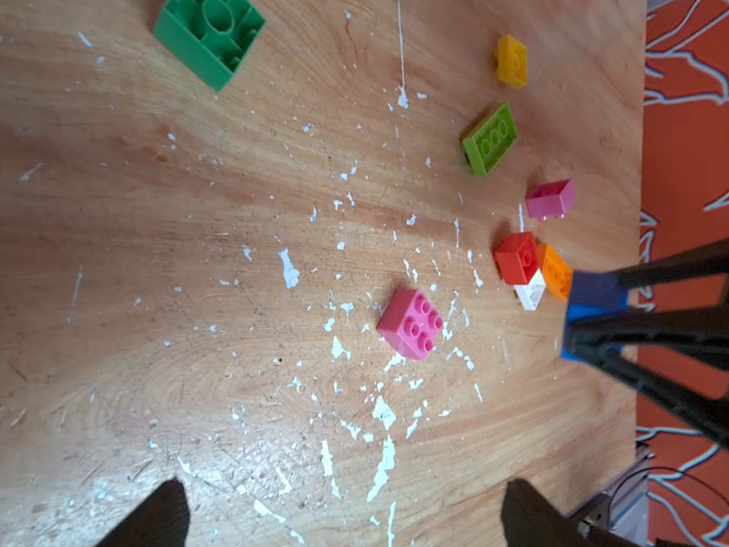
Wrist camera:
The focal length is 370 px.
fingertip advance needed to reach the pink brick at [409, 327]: 127 mm.
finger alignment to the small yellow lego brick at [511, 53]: 144 mm right, then 112 mm up.
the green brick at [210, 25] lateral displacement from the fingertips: 54 mm left.
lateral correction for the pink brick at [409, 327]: Right.
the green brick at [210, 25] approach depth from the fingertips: 117 mm.
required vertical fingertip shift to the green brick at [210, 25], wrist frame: 109 mm up.
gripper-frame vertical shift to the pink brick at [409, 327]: 33 mm down.
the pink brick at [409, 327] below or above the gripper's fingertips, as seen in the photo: Above.
